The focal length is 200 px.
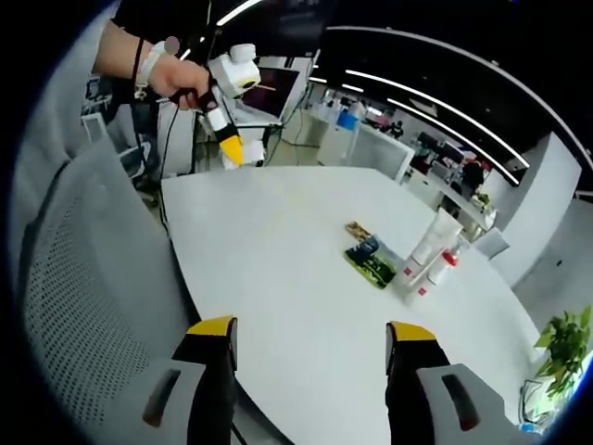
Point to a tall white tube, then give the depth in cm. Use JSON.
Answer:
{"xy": [428, 235], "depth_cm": 33.3}

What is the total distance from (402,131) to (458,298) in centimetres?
549.1

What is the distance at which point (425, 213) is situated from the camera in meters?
0.857

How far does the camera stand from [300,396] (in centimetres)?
17.7

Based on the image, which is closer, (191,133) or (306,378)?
(306,378)

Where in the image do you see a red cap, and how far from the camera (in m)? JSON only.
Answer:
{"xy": [449, 258], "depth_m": 0.300}

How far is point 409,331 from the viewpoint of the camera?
8.3cm

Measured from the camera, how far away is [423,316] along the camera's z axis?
336 mm

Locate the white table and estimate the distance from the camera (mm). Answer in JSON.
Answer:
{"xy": [278, 278], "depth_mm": 312}

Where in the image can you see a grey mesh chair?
[73, 306]

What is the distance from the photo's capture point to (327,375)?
0.684ft

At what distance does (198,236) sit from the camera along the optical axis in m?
0.319

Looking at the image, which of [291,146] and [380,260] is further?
[291,146]

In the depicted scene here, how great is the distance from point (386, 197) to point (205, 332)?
2.718 feet

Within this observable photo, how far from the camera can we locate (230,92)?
22.7cm

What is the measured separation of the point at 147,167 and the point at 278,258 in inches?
57.94

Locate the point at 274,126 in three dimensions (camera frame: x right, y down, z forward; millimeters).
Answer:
(-133, -415, 686)

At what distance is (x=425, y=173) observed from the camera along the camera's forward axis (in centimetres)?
206.9

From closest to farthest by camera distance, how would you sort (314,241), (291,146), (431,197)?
1. (314,241)
2. (431,197)
3. (291,146)

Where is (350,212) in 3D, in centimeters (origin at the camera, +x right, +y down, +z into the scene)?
(12.4, -5.6, 56.8)

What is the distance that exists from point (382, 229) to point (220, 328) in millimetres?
542
